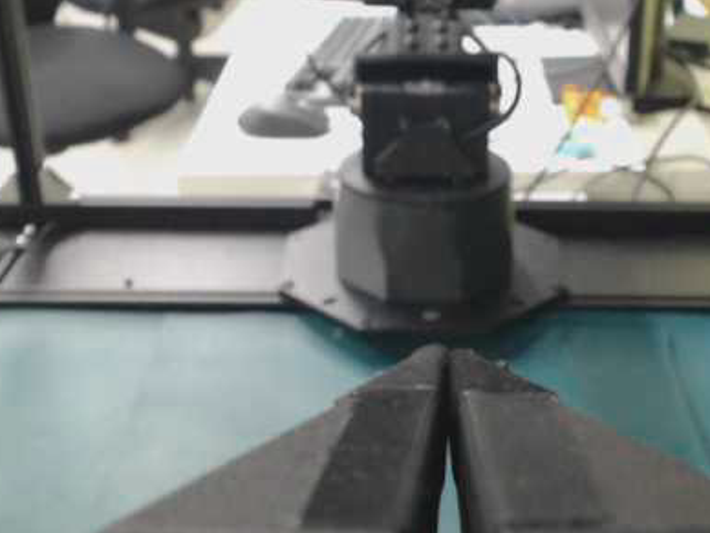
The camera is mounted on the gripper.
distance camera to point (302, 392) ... 0.745 m.
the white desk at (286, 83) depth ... 1.438 m.
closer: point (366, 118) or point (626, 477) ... Point (626, 477).
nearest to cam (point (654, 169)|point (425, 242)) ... Point (425, 242).
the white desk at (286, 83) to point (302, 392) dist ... 0.755 m.
